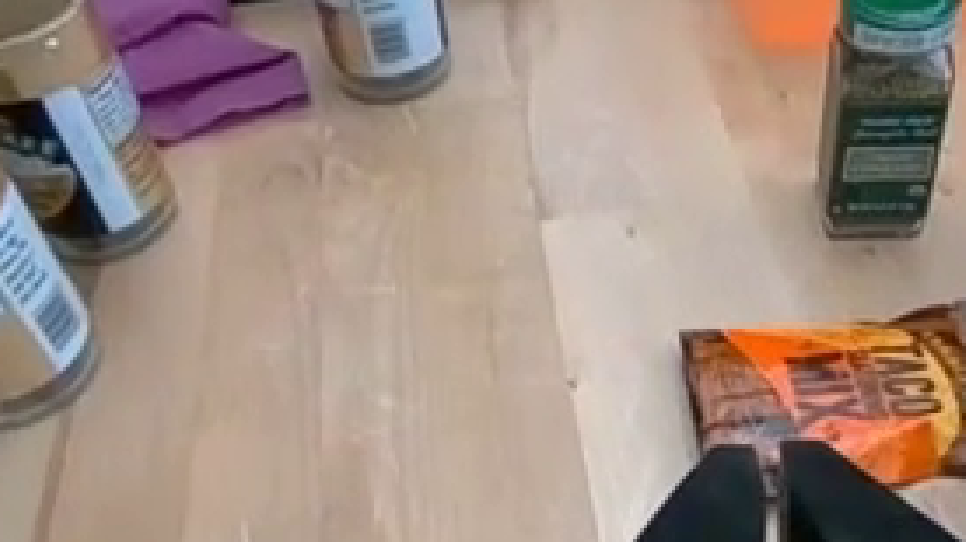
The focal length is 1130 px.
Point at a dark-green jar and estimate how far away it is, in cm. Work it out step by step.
Pixel: (894, 64)
Opposite edges: (829, 95), (951, 107)
Apparent span = sqrt((951 - 829)^2 + (107 - 95)^2) = 123 px
Physical span: about 4.6 cm
Depth = focal length * physical span / apparent span = 1130 * 4.6 / 123 = 42.3 cm
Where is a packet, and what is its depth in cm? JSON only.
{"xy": [901, 389], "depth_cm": 40.4}
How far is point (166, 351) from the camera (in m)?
0.444
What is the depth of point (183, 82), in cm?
54.2
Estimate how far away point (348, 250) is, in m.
0.482
